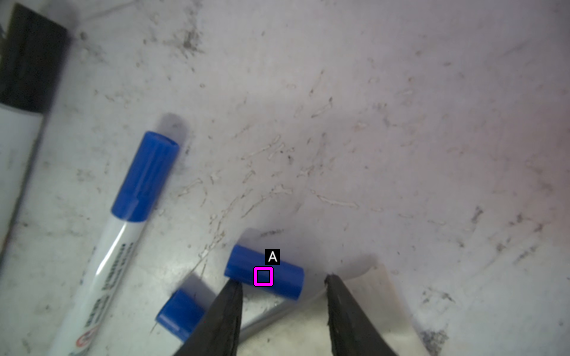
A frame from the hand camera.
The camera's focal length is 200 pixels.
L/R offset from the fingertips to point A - left by 0.007 m
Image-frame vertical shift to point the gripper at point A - up
